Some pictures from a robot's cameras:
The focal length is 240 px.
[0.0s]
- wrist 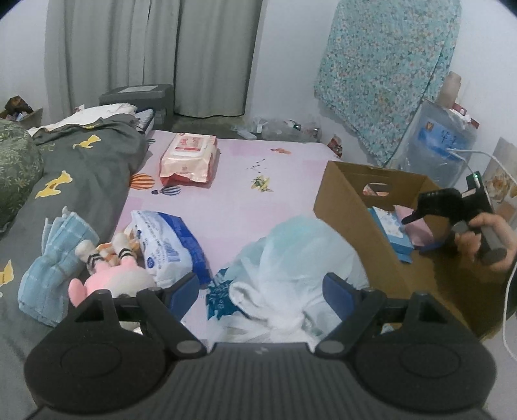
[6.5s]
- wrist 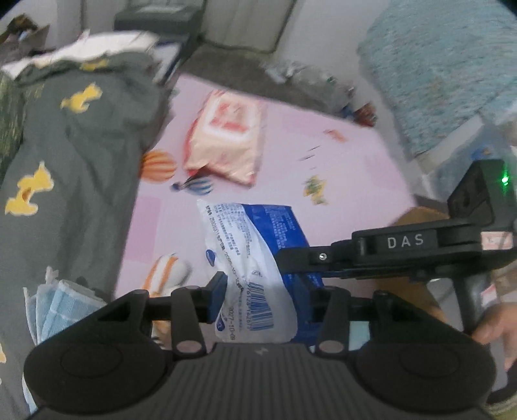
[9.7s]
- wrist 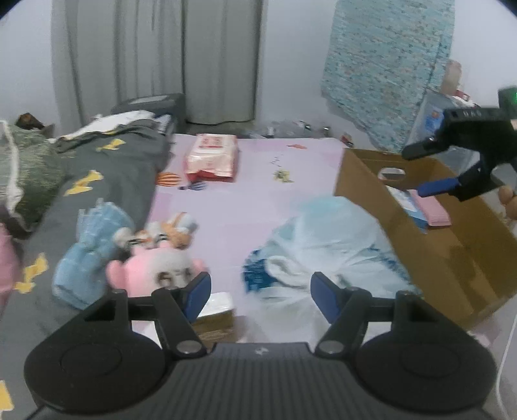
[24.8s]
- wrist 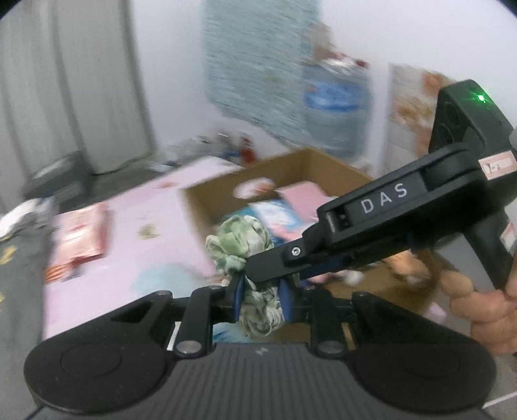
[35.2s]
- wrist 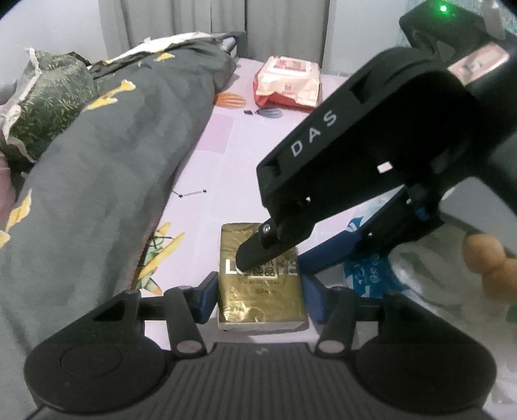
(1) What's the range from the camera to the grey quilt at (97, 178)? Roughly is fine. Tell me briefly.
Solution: 175 mm from the camera.
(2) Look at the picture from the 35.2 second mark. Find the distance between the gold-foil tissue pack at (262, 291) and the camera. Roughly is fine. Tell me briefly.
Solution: 133 mm from the camera.
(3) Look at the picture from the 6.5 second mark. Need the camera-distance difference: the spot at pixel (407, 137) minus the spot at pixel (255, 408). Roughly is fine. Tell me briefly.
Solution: Close to 1092 mm.
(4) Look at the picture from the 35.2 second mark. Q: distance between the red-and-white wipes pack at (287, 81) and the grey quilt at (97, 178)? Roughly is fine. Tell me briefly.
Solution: About 319 mm apart.
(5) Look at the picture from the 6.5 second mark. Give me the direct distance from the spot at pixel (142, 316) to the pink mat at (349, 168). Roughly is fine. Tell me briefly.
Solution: 486 mm
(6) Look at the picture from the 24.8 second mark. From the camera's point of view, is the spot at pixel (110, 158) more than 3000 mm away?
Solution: no
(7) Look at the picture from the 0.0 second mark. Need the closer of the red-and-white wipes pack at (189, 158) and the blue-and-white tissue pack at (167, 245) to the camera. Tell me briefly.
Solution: That's the blue-and-white tissue pack.
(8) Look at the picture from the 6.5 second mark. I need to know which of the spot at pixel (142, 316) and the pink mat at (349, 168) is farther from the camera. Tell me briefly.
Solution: It's the pink mat at (349, 168).
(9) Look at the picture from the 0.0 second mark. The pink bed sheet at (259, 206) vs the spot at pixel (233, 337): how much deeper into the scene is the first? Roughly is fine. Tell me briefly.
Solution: Roughly 254 mm farther from the camera.
